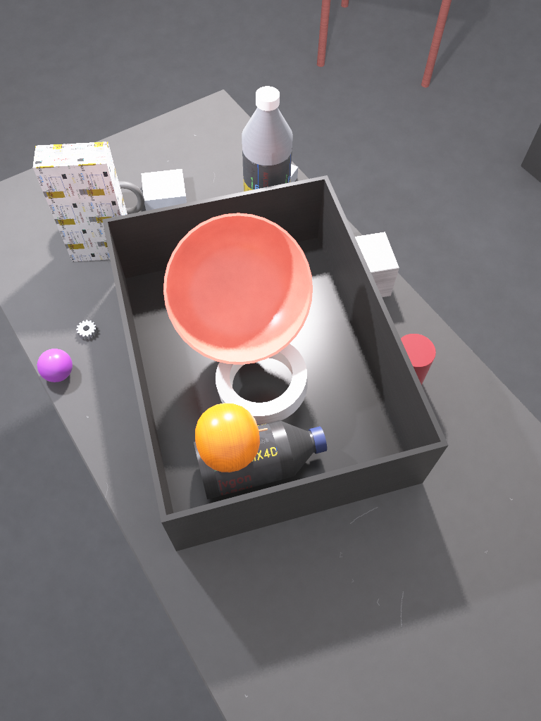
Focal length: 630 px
The width of the bottle at <266, 143> is 2.6 in.
Along its longest axis, the bottle at <266, 143> measures 5.1 in.
A grasp on the box at <80, 194> requires a jaw opening of about 3.7 in.
